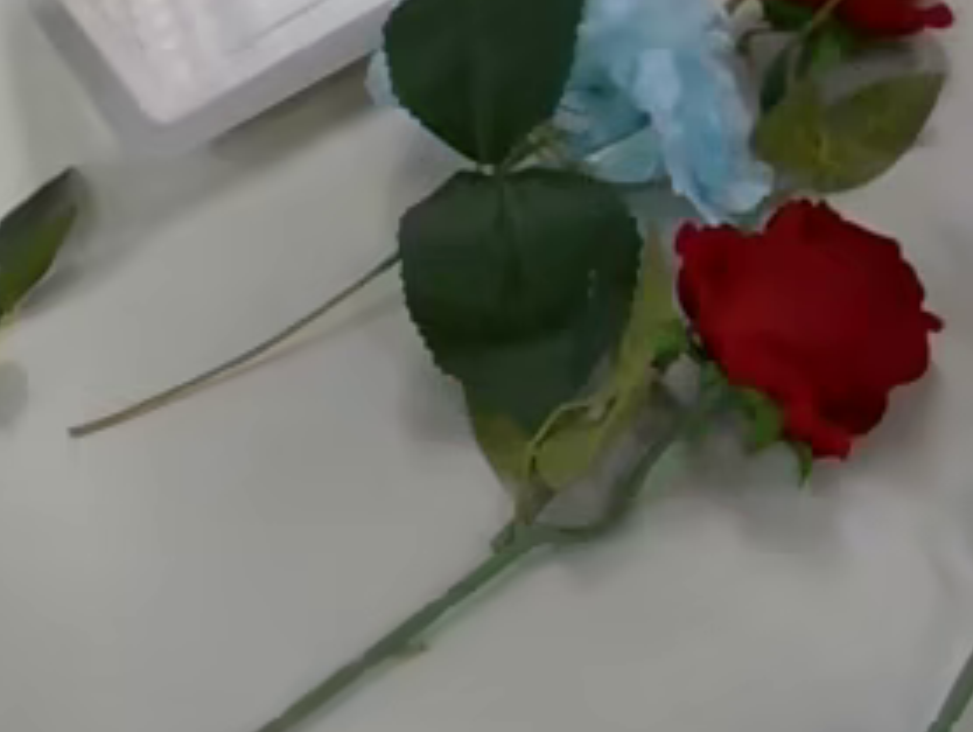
Input: If an outpainting tool extended the scene outward past the dark leaf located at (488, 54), away from the red rose located at (820, 316), which border would grow, left or right?
Output: left
Input: Suppose the dark leaf stays put and the red rose located at (820, 316) is blown away from it. Would the red rose located at (820, 316) drift to the right in the photo?
Output: yes
Input: If the picture were mirrored top-to-bottom, would the red rose located at (820, 316) then sit nearer the bottom edge than the dark leaf?
Output: no
Input: If you spun the picture half a turn, which of the dark leaf or the red rose located at (820, 316) would sit higher in the frame?
Output: the red rose
